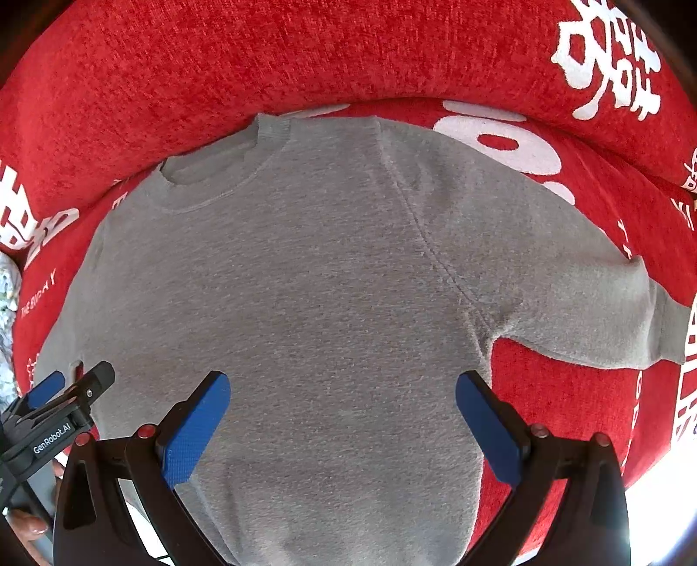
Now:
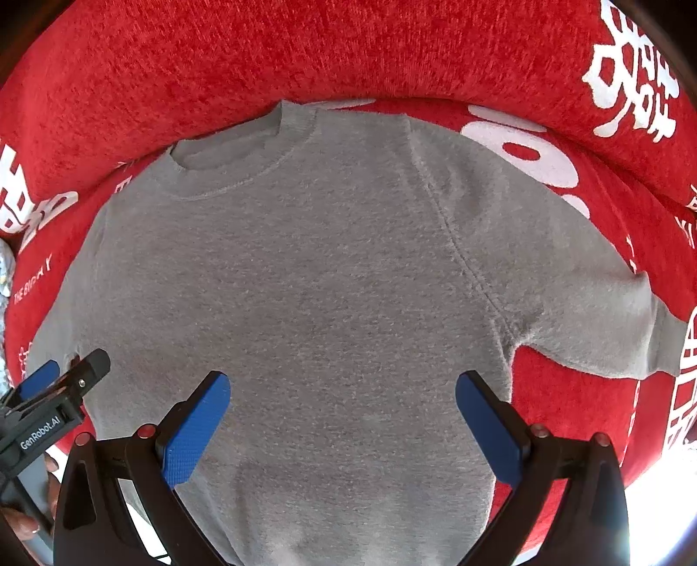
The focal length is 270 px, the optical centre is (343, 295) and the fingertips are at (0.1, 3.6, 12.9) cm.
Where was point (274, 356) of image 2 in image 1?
[254, 355]
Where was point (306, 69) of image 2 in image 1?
[274, 82]
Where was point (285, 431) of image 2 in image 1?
[266, 426]
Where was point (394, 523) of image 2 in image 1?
[378, 521]
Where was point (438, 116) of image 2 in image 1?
[410, 114]
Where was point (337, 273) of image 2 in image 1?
[309, 273]
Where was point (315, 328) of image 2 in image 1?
[290, 327]
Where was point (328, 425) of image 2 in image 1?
[305, 421]
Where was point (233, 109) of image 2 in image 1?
[214, 125]
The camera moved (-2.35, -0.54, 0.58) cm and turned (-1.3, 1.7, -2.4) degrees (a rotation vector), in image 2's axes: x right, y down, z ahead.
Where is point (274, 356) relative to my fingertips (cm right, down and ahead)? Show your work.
Match in image 1: (254, 355)
Lens distortion: too large to triangulate
Depth: about 16.6 cm
Right of the camera: about -4.5 cm
Down from the camera: about 3.9 cm
From the fingertips = (right, down, depth) - fingertips = (-4.5, 3.9, 16.6) - (0.1, 3.6, 12.9) = (-4.6, 0.3, 3.7) cm
Would the fingertips close on that exact spot? no
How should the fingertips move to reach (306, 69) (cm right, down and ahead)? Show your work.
Match in image 1: (274, 82)
Lens distortion: too large to triangulate
Depth: about 14.2 cm
Right of the camera: about -2.7 cm
Down from the camera: about -16.4 cm
From the fingertips = (right, down, depth) - fingertips = (-2.7, -16.4, 14.2) - (0.1, 3.6, 12.9) = (-2.8, -20.0, 1.3) cm
Would the fingertips close on that exact spot? no
